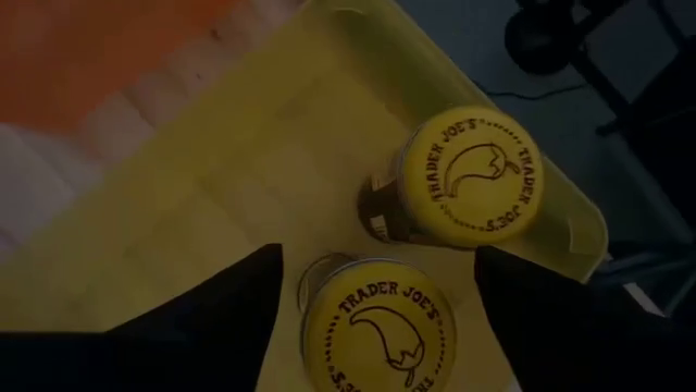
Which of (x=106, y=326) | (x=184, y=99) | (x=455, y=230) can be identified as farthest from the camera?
(x=184, y=99)

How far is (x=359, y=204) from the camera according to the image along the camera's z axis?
22.1 centimetres

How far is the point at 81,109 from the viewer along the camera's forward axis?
8.02 inches

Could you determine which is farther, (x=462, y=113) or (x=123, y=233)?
(x=123, y=233)

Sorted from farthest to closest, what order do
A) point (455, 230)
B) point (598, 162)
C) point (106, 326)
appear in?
point (598, 162) > point (106, 326) > point (455, 230)

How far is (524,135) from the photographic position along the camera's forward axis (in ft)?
0.393

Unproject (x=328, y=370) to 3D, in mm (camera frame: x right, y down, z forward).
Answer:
(-6, 49, 100)

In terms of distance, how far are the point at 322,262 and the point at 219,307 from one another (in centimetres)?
14.9

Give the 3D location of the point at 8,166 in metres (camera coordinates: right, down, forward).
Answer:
(-0.191, -0.018, 0.195)

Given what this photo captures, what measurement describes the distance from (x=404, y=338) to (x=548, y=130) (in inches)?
45.82

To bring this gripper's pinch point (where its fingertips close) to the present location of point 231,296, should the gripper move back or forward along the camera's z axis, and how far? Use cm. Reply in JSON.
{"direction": "back", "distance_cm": 3.8}

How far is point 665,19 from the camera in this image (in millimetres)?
1196

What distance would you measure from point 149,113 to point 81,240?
0.082 m

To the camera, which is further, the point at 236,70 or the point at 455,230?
the point at 236,70

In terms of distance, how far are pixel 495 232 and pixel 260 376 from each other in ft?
0.523

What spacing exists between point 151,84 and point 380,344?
8.01 inches

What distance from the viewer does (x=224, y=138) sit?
8.44 inches

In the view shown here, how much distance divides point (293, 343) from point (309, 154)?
4.49 inches

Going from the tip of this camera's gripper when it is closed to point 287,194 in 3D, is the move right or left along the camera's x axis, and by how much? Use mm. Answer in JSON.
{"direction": "left", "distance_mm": 49}

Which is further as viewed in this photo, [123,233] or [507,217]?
[123,233]

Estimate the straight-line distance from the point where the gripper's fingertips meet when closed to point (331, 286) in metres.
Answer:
0.018

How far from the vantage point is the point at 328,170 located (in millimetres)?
221

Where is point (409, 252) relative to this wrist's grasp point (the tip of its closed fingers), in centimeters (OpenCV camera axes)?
(2.7, 1.6, 11.5)

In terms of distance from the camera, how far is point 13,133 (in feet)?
0.649

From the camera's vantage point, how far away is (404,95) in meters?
0.214

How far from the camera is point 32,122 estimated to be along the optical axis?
199mm

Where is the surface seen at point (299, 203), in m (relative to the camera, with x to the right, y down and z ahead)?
(-0.031, 0.003, 0.216)
